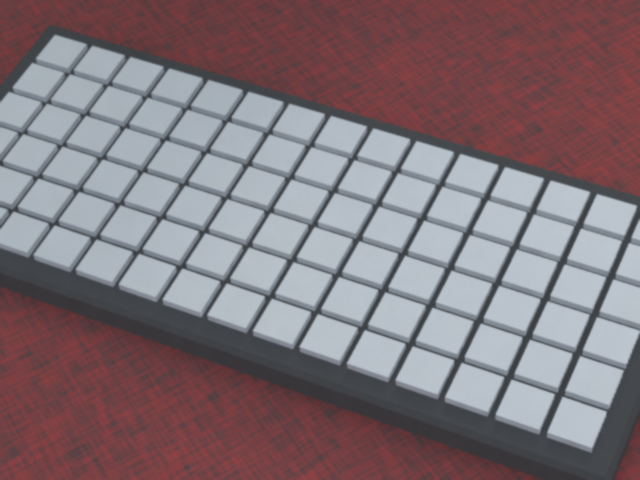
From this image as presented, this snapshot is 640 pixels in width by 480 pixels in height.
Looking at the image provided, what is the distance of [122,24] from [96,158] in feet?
0.328

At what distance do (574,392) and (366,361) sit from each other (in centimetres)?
7.5

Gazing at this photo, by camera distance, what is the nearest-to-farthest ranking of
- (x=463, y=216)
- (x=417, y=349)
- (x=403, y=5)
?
(x=417, y=349) < (x=463, y=216) < (x=403, y=5)

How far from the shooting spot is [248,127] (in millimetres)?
650

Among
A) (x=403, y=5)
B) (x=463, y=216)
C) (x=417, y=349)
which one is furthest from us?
(x=403, y=5)

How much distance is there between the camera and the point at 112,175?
24.92 inches

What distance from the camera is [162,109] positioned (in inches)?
25.80

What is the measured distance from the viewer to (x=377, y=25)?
0.706m

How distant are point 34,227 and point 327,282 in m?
0.119

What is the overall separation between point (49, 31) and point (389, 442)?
25.5 centimetres

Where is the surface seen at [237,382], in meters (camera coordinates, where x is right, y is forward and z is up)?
(-0.031, 0.585, -0.053)

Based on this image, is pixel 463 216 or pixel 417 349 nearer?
pixel 417 349

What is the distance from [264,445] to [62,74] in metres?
0.200

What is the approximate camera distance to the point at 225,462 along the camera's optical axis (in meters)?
0.563

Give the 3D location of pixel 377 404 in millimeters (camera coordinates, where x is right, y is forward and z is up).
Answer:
(21, 561, -59)

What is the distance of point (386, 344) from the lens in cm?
57.2

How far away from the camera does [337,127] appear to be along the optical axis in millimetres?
643

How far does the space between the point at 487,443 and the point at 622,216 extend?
114mm

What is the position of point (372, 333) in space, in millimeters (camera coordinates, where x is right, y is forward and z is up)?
(19, 575, -34)

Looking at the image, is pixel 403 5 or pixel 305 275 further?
pixel 403 5

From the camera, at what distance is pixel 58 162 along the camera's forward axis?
0.639 metres

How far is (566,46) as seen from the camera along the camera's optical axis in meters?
0.691
